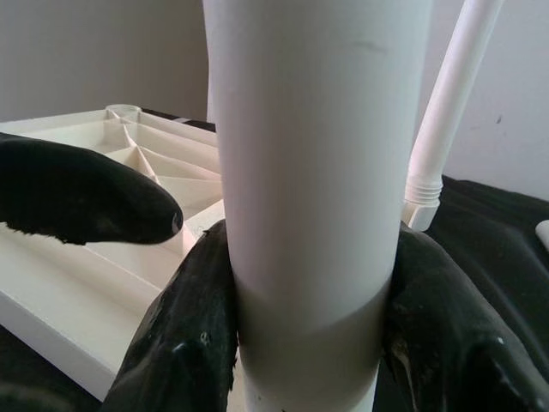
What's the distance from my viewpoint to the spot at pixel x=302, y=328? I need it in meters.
Around 0.064 meters.

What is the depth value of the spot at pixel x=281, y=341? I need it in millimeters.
Roughly 67 millimeters from the viewpoint.

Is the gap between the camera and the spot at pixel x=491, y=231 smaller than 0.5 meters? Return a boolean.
true

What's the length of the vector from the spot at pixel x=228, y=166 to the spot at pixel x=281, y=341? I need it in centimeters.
roughly 3.5 centimeters

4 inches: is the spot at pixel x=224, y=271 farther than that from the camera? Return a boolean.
false

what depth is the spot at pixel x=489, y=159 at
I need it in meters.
The depth is 0.473 meters.

